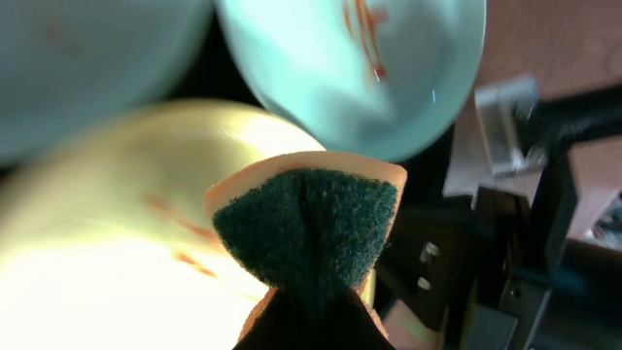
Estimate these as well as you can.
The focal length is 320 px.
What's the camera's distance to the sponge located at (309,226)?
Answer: Approx. 3.0 inches
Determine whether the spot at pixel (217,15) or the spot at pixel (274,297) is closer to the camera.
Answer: The spot at pixel (274,297)
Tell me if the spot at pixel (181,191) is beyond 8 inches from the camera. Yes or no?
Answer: No
